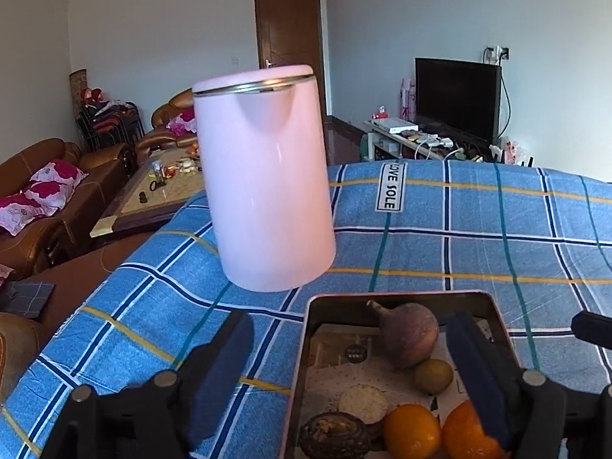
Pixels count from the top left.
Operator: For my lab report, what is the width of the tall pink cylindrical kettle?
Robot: approximately 12.3 cm
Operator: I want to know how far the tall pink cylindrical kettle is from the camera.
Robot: approximately 24.3 cm
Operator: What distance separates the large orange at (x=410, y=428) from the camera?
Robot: approximately 16.3 cm
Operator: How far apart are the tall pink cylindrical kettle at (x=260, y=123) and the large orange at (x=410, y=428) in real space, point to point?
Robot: approximately 24.8 cm
